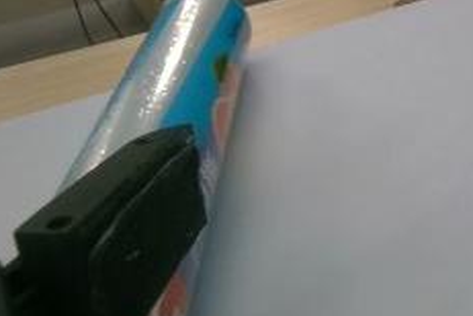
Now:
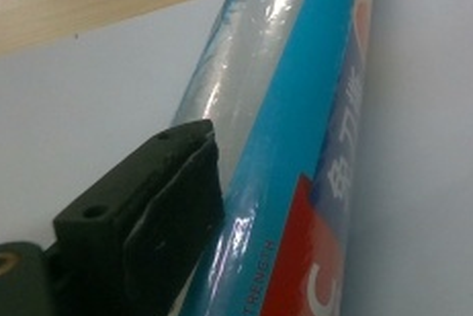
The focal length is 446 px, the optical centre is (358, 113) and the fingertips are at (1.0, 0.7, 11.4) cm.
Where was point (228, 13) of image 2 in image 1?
[110, 111]
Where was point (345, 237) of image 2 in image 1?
[191, 290]
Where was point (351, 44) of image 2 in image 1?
[209, 134]
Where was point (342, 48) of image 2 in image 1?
[202, 137]
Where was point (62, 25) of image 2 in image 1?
out of view
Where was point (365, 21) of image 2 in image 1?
[226, 116]
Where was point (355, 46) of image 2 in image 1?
[213, 136]
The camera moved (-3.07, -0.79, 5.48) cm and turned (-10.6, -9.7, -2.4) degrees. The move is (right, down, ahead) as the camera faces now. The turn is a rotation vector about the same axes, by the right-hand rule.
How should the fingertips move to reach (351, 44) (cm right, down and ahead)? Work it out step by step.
Same point in image 1: (209, 134)
Lens distortion: small
With the camera's turn undone = (209, 134) rotated by (10.6, 9.7, 2.4) degrees = (289, 47)
Parallax in x = 289 - 351 = -62 px
Pixels from centre = 289 - 358 = -69 px
Depth = (focal length * move right - pixels from centre * move ahead) / parallax = (446 * (-3.07) - (-69) * 5.48) / (-62) = (-1369.22 - (-378.12)) / (-62) = -991.1 / (-62) = 16.0 cm
Right of the camera = (x - centre x) * depth / focal length = (351 - 358) * 16.0 / 446 = -0.3 cm
Down from the camera = (y - centre y) * depth / focal length = (44 - 113) * 16.0 / 446 = -2.5 cm
Offset = (right, down, depth) - fingertips = (-0.3, -2.5, 16.0) - (1.0, 0.7, 11.4) = (-1.3, -3.2, 4.6) cm
If I closed now, would that point be between the fingertips? no
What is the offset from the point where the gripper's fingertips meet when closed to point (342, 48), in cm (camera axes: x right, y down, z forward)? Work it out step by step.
Same point in image 1: (202, 137)
Lens distortion: small
With the camera's turn undone = (202, 137) rotated by (10.6, 9.7, 2.4) degrees = (283, 50)
Parallax in x = 283 - 342 = -59 px
Pixels from centre = 283 - 358 = -75 px
Depth = (focal length * move right - pixels from centre * move ahead) / parallax = (446 * (-3.07) - (-75) * 5.48) / (-59) = (-1369.22 - (-411)) / (-59) = -958.22 / (-59) = 16.2 cm
Right of the camera = (x - centre x) * depth / focal length = (342 - 358) * 16.2 / 446 = -0.6 cm
Down from the camera = (y - centre y) * depth / focal length = (48 - 113) * 16.2 / 446 = -2.4 cm
Offset = (right, down, depth) - fingertips = (-0.6, -2.4, 16.2) - (1.0, 0.7, 11.4) = (-1.6, -3.1, 4.8) cm
If I closed now, would that point be between the fingertips? no
